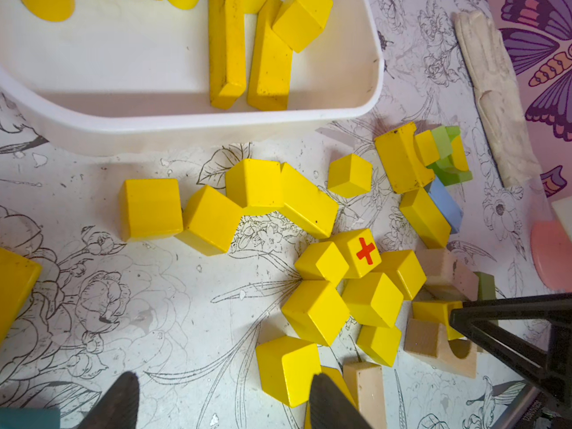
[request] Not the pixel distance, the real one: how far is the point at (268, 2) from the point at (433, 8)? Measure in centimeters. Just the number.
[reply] 32.1
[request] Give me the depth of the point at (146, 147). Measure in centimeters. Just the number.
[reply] 15.4
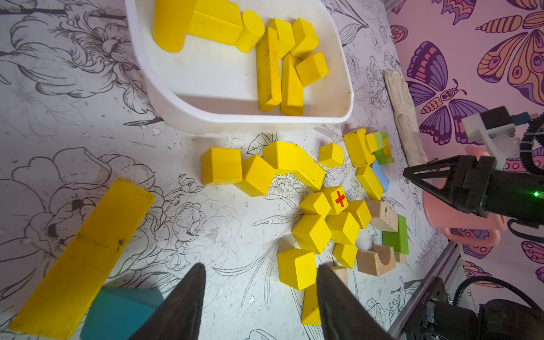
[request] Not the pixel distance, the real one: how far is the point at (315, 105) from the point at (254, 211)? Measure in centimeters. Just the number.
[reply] 17.3
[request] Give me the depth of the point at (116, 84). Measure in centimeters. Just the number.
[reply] 16.4
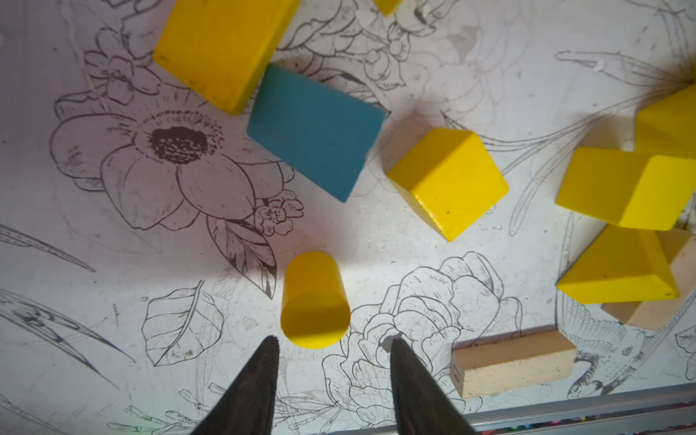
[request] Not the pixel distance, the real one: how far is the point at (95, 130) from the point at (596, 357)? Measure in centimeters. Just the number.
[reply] 32.8
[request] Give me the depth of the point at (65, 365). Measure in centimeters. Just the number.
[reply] 13.3
